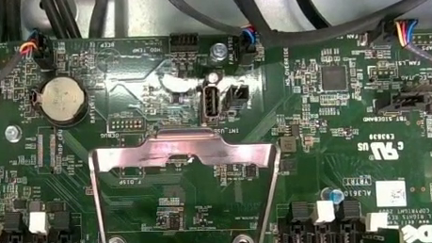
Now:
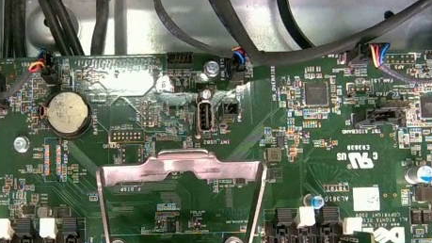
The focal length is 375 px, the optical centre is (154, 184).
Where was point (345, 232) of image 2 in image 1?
[369, 229]
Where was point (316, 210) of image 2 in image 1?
[336, 205]
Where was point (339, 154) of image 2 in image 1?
[360, 144]
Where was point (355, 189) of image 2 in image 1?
[378, 183]
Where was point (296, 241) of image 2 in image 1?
[312, 240]
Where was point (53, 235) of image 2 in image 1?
[44, 231]
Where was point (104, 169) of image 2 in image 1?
[98, 151]
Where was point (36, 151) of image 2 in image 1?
[28, 141]
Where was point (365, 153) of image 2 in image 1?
[389, 142]
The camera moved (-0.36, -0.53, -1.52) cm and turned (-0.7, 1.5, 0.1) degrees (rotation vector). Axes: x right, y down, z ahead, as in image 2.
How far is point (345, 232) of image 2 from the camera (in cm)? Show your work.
Match in image 1: (369, 229)
Lens distortion: small
Corrected for the turn = (369, 229) rotated by (0.7, -1.5, -0.1) degrees = (356, 223)
Disparity in x = 356 - 345 = 11 px
Pixels from centre = 356 - 154 = 202 px
Depth = (focal length × move right - pixels from centre × move ahead) / disparity = (375 × (-0.36) - 202 × (-1.52)) / 11 = (-135 - (-307.04)) / 11 = 172.04 / 11 = 15.6 cm
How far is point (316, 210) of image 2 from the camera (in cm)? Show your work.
Match in image 1: (336, 205)
Lens distortion: small
Corrected for the turn = (336, 205) rotated by (0.7, -1.5, -0.1) degrees = (324, 200)
Disparity in y = 200 - 210 = -10 px
Pixels from centre = 200 - 184 = 16 px
Depth = (focal length × move down - pixels from centre × move ahead) / disparity = (375 × (-0.53) - 16 × (-1.52)) / (-10) = (-198.75 - (-24.32)) / (-10) = -174.43 / (-10) = 17.4 cm
